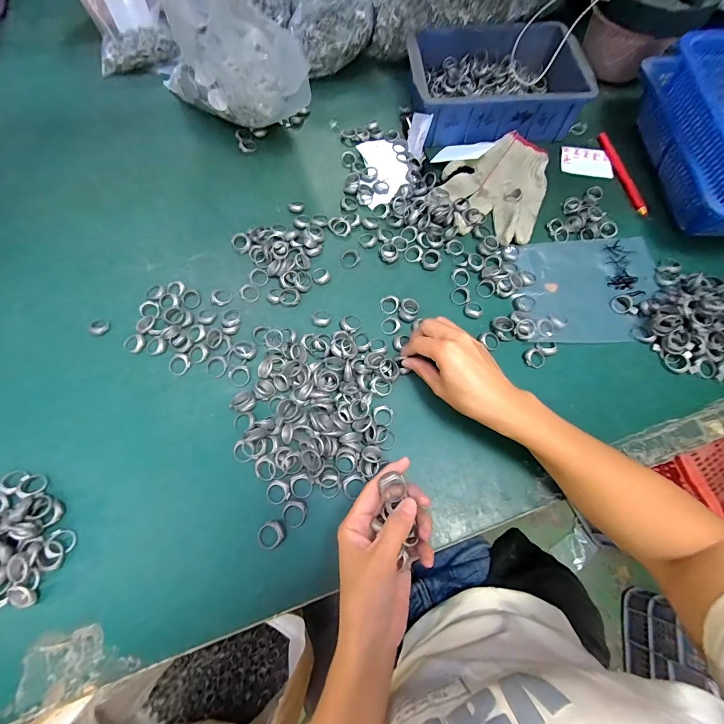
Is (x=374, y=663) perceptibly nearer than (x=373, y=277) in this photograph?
Yes

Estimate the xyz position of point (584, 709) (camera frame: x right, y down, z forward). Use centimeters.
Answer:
(12.6, 19.6, 20.0)

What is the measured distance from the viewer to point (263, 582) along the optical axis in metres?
0.319

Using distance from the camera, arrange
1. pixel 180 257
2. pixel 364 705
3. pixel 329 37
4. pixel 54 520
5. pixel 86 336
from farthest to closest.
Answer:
pixel 329 37, pixel 180 257, pixel 86 336, pixel 54 520, pixel 364 705

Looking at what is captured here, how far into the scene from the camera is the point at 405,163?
0.525m

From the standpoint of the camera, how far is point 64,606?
0.312 metres

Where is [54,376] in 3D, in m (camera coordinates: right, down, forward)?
(-0.345, 0.016, 0.399)

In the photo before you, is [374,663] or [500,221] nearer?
[374,663]

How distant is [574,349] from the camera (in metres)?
0.403

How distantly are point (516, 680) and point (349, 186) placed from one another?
0.546 metres

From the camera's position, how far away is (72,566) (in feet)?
1.063

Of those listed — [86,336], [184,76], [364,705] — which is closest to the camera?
[364,705]

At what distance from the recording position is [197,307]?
0.426 meters

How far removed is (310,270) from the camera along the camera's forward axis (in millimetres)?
446

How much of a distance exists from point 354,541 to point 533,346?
0.286m

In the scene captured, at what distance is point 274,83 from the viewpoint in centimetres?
50.0

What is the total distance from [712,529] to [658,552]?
1.71 inches

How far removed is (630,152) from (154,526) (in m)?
0.824

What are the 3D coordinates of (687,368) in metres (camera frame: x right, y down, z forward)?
(0.371, 0.007, 0.403)

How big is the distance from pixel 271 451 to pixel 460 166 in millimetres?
450

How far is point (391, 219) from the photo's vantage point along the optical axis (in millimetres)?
482

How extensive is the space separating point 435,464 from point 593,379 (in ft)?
0.674
